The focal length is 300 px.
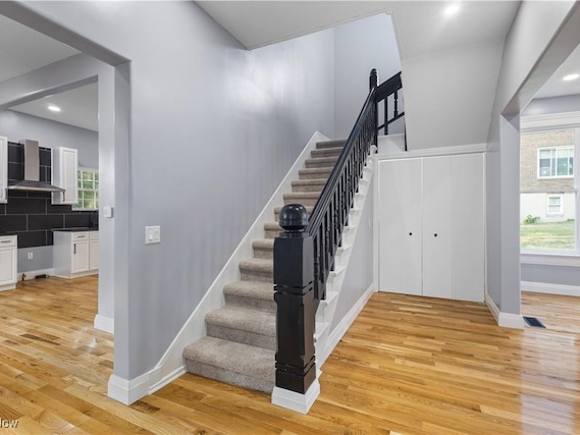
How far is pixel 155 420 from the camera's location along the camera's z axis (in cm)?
172

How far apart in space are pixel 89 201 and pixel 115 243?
5608mm

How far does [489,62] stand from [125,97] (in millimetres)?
3334

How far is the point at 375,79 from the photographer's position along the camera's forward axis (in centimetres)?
452

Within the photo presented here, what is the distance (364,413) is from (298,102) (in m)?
3.80

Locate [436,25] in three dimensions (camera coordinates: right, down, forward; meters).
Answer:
(1.29, -1.69, 2.67)

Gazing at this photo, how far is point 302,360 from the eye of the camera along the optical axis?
5.90 ft

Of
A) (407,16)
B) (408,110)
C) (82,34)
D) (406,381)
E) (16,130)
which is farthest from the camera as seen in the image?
(16,130)

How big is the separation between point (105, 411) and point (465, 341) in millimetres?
2860

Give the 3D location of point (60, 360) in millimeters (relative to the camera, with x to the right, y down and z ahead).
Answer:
(-1871, 1163, 2442)

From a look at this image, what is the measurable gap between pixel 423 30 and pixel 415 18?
224 mm

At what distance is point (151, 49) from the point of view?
6.59 feet

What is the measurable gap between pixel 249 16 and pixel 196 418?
2962mm

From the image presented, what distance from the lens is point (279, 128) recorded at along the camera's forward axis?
3.80 metres

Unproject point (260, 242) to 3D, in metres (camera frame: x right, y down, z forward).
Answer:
(-0.31, 0.26, 3.11)

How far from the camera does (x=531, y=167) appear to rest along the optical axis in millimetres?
4438

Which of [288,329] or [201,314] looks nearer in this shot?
[288,329]

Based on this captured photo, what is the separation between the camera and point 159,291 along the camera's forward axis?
2107 millimetres

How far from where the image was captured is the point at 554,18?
1.70m

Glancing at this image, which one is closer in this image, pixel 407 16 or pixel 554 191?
pixel 407 16

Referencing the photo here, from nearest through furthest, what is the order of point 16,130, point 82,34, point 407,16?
point 82,34, point 407,16, point 16,130

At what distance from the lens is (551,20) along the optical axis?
68.3 inches

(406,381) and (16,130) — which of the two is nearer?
(406,381)
